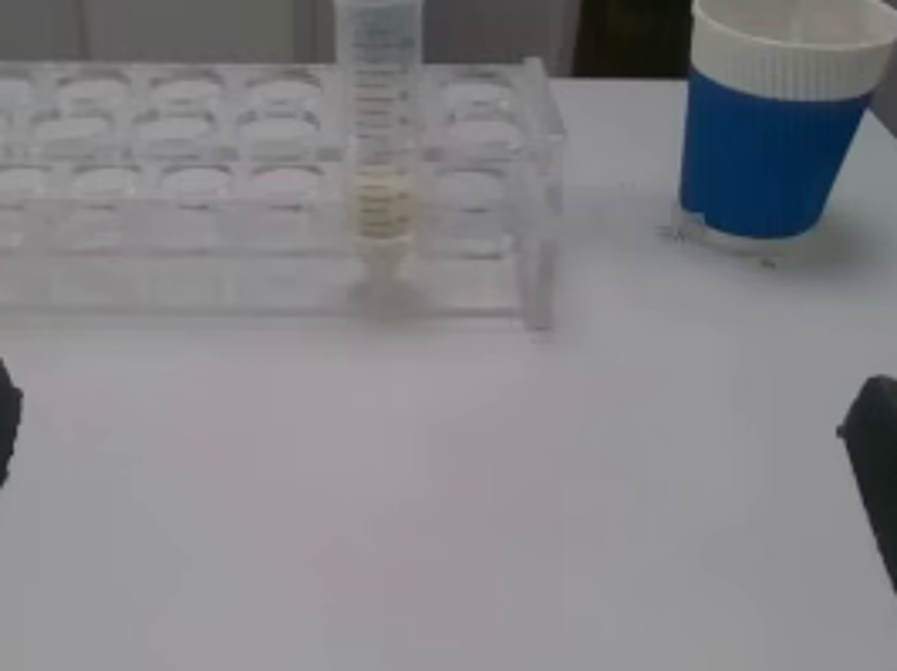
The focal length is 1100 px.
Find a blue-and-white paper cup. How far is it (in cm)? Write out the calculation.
Pixel: (794, 89)
Edge pixels: (689, 109), (857, 120)
Apparent size = √((857 − 689)² + (120 − 109)²) = 168 px
True size ≈ 6.2 cm
Distance = focal length × true size / apparent size = 1100 × 6.2 / 168 = 40.6 cm
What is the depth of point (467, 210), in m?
0.398
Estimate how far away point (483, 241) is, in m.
0.415
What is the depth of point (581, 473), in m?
0.349
